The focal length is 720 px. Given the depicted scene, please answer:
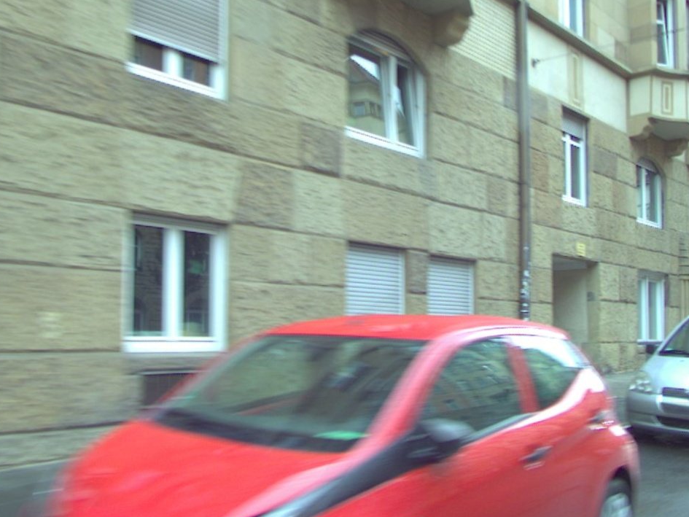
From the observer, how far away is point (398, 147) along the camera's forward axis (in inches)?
418

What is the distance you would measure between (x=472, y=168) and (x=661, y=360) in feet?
14.6

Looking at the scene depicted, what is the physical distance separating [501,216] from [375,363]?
8943 millimetres

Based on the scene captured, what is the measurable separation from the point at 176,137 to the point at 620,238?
1187cm

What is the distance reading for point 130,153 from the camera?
7.06m

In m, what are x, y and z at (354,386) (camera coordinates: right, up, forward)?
(0.05, -0.74, 4.41)

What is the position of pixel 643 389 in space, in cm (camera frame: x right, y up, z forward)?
(330, -143, 873)

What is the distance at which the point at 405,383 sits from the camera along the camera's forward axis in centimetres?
419

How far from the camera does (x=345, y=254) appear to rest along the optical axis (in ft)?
31.4

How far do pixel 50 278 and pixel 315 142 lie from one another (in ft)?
13.4

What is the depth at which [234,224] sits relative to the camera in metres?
8.14

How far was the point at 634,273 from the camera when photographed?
1704cm

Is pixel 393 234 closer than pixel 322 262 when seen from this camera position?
No

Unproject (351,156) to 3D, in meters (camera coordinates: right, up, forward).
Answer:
(0.05, 1.29, 9.75)

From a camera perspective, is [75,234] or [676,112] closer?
[75,234]

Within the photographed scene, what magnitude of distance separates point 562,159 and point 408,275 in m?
5.41

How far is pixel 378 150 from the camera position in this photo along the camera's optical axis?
10.2m

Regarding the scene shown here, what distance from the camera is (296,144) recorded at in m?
8.98

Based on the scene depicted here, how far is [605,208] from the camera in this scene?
16079 millimetres

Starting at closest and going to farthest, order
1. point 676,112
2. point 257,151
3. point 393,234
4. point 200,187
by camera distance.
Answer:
point 200,187 → point 257,151 → point 393,234 → point 676,112

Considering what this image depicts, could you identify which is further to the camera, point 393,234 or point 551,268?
point 551,268

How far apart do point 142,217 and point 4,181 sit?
1628mm

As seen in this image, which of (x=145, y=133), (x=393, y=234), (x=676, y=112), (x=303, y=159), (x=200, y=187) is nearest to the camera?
(x=145, y=133)
